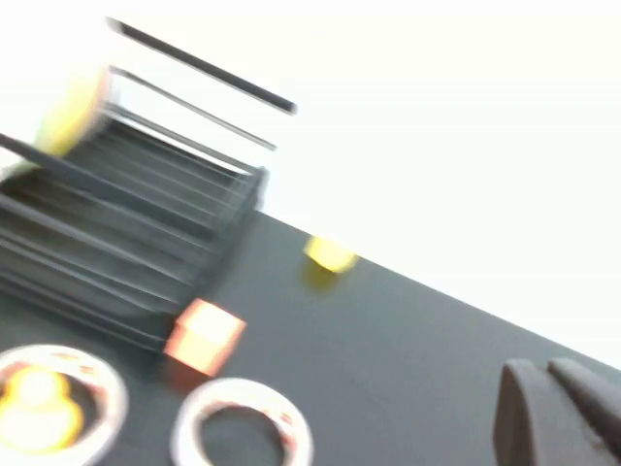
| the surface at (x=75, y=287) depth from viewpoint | 47.1 cm |
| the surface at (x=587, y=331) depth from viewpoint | 72.7 cm |
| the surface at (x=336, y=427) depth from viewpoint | 47.3 cm |
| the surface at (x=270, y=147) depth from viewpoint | 68.4 cm |
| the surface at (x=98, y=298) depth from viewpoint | 46.9 cm |
